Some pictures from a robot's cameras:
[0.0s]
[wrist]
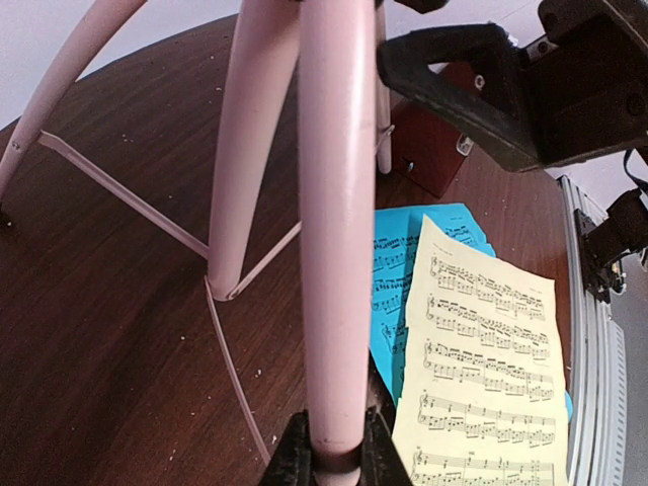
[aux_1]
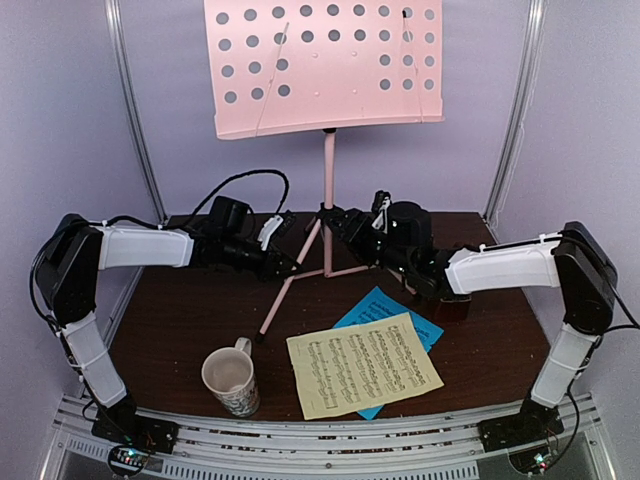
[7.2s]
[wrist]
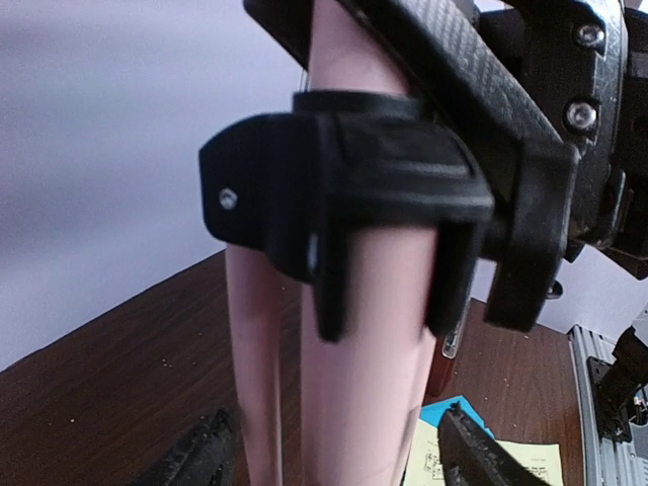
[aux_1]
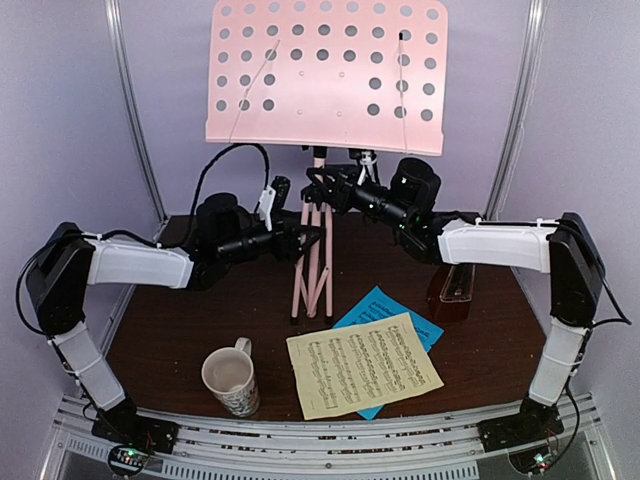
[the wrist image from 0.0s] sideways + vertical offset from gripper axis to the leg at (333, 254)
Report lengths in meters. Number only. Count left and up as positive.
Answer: (0.001, 0.064)
